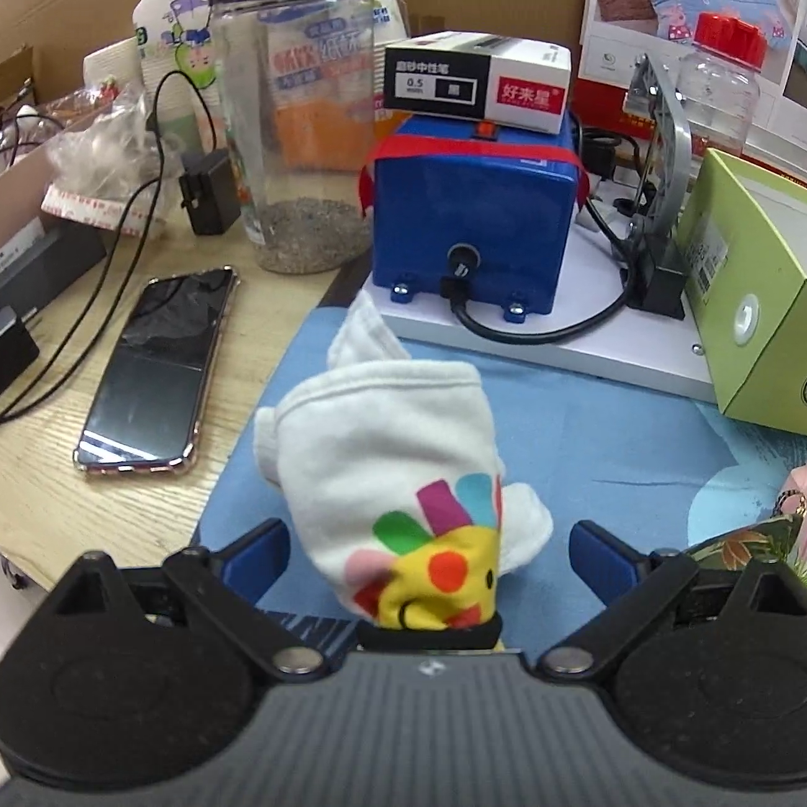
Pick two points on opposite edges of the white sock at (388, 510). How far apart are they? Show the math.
True span ≈ 6.7 cm
Edge pixels: (328, 581), (487, 398)
Span in pixels = √((487 − 328)² + (581 − 398)²) = 242 px
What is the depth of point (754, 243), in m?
0.17
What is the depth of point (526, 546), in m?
0.15
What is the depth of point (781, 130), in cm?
30.0
